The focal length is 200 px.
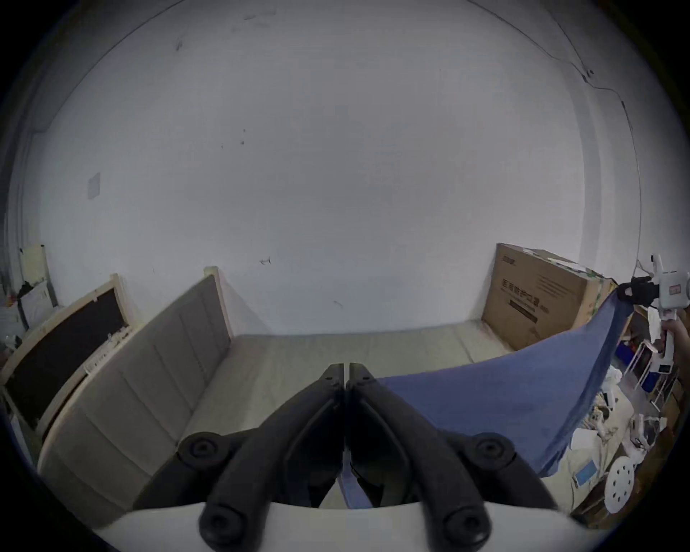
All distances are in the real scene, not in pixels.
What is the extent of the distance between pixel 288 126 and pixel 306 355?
1013 millimetres

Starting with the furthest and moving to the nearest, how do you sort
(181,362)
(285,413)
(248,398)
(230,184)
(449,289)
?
1. (449,289)
2. (230,184)
3. (248,398)
4. (181,362)
5. (285,413)

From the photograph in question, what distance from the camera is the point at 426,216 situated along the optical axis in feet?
2.843

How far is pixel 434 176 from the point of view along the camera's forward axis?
803 mm

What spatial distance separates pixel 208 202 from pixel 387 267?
0.893 metres

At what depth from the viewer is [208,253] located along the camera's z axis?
0.843m

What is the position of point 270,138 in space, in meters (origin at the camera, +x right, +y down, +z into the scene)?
(-0.315, -0.582, 0.696)

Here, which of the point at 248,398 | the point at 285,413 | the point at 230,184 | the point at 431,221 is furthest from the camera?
the point at 431,221

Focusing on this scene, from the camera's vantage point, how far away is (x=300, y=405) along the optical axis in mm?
68

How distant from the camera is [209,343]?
0.720 meters

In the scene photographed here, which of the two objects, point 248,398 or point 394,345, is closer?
point 248,398

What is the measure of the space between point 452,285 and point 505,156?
0.814 m

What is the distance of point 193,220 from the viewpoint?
779 millimetres

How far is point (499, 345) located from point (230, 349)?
141.8cm

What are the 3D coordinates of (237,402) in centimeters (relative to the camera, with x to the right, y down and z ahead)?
(-39.6, 46.4, 59.3)

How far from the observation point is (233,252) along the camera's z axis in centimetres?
85.4

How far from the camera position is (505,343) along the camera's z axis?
869 mm

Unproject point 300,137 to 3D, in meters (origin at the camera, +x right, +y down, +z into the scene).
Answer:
(-0.187, -0.581, 0.708)

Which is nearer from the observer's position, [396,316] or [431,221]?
[431,221]

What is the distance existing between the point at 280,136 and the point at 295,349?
0.962m

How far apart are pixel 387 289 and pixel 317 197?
533mm

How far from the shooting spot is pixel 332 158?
75.4 centimetres

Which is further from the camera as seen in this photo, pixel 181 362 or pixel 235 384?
pixel 235 384
